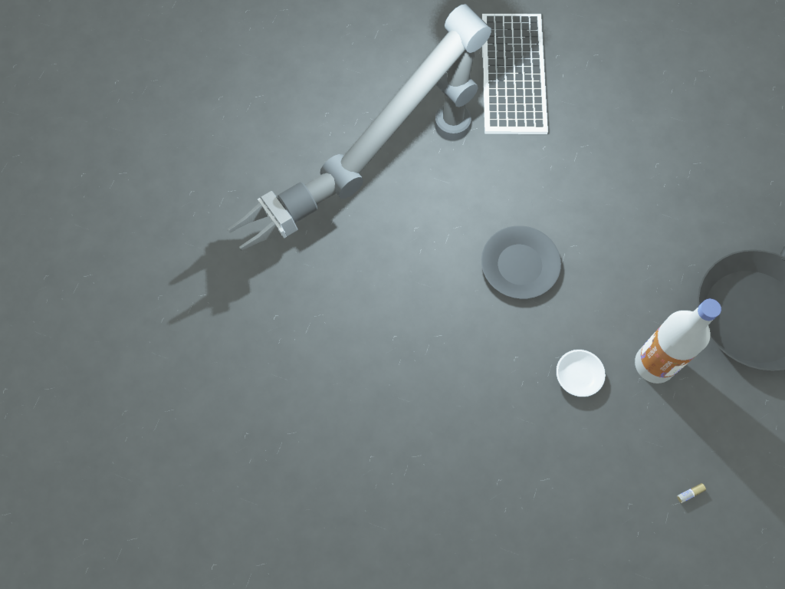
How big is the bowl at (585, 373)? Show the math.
Real span: about 8.7 cm
Edge pixels: (556, 373), (604, 373)
Span in pixels = 604 - 556 = 48 px
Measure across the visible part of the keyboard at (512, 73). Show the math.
Real span: about 12.9 cm
Edge pixels: (483, 74), (543, 73)
Span in pixels = sqrt((543 - 483)^2 + (74 - 73)^2) = 60 px
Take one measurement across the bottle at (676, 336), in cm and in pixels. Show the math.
Real span: about 7.3 cm
Edge pixels: (663, 322), (695, 355)
Span in pixels = sqrt((695 - 663)^2 + (355 - 322)^2) = 46 px
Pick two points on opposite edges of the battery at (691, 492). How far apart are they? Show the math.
Real span: about 5.4 cm
Edge pixels: (678, 499), (705, 486)
Span in pixels = sqrt((705 - 678)^2 + (499 - 486)^2) = 30 px
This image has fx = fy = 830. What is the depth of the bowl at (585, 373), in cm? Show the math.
Depth = focal length * real span / span in pixels = 830 * 8.7 / 48 = 150.4 cm
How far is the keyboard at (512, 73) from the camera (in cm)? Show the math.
Depth = focal length * real span / span in pixels = 830 * 12.9 / 60 = 178.4 cm
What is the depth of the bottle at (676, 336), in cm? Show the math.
Depth = focal length * real span / span in pixels = 830 * 7.3 / 46 = 131.7 cm
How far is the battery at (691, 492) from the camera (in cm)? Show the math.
Depth = focal length * real span / span in pixels = 830 * 5.4 / 30 = 149.4 cm
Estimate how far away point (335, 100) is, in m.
1.78
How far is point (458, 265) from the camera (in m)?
1.64
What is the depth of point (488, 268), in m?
1.62
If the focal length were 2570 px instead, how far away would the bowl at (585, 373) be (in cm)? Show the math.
Depth = focal length * real span / span in pixels = 2570 * 8.7 / 48 = 465.8 cm
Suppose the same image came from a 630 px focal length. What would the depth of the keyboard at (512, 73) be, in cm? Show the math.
Depth = focal length * real span / span in pixels = 630 * 12.9 / 60 = 135.4 cm
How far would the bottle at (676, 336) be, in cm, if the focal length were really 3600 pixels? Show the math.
Depth = focal length * real span / span in pixels = 3600 * 7.3 / 46 = 571.3 cm
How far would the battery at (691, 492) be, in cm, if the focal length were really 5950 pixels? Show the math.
Depth = focal length * real span / span in pixels = 5950 * 5.4 / 30 = 1071.0 cm
